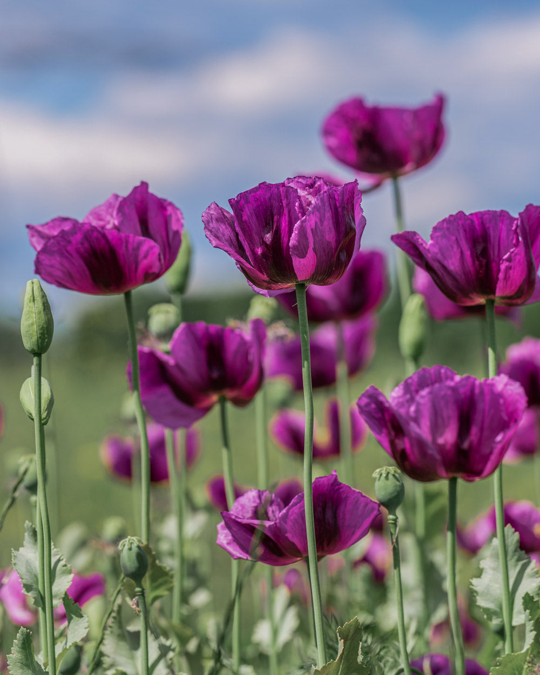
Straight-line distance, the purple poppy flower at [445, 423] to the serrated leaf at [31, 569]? Roughly 233 mm in a straight line.
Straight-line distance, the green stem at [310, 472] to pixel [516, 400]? Roughly 114 mm in a straight line.
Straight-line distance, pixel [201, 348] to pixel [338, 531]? Roughly 178 mm in a straight line.
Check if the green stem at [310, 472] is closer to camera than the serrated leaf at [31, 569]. yes
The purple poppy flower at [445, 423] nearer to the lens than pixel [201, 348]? yes
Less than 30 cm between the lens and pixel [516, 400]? no
